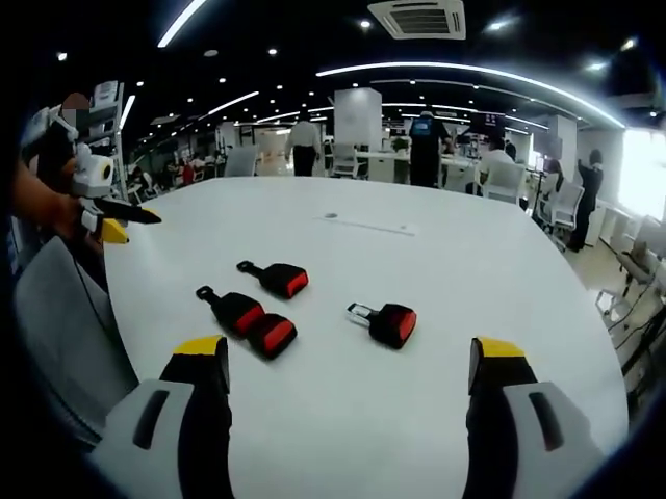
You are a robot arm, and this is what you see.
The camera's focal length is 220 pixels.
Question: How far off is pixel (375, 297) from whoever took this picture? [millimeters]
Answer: About 341 mm.

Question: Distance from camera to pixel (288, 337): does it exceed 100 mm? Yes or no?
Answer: Yes.

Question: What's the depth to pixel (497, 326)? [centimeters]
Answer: About 25.3 cm.

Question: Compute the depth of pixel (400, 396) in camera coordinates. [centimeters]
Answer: About 18.5 cm.

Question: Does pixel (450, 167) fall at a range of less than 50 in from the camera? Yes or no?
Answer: No.

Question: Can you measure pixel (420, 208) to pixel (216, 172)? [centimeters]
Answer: About 468.8 cm.

